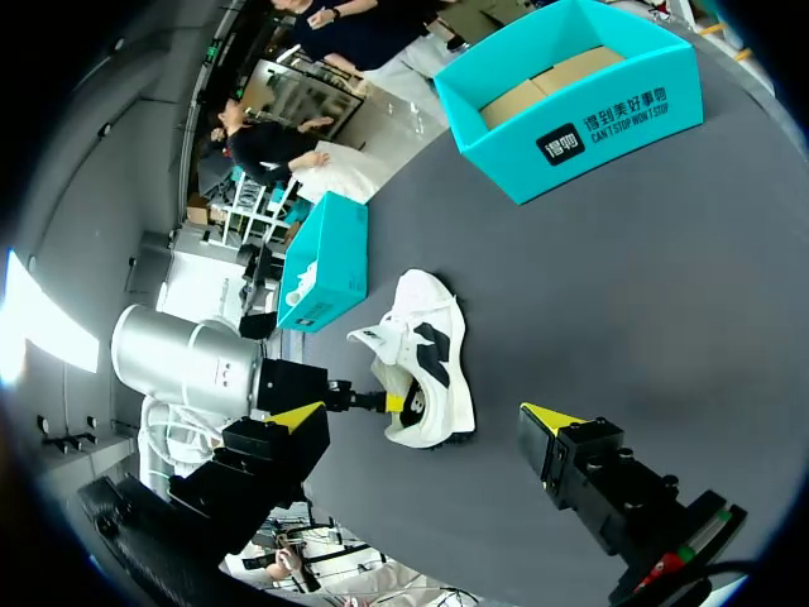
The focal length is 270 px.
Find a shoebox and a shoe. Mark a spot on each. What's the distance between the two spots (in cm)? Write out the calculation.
Shoebox: at (333, 239), depth ~ 61.7 cm
Shoe: at (417, 340), depth ~ 37.0 cm
Offset across the image ~ 30.9 cm
Depth offset = 61.7 - 37.0 = 24.7 cm
Distance = sqrt(offset across the image**2 + depth offset**2) = sqrt(30.9**2 + 24.7**2) = 39.6 cm
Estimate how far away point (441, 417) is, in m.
0.336
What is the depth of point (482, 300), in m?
0.393
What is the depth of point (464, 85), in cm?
39.2
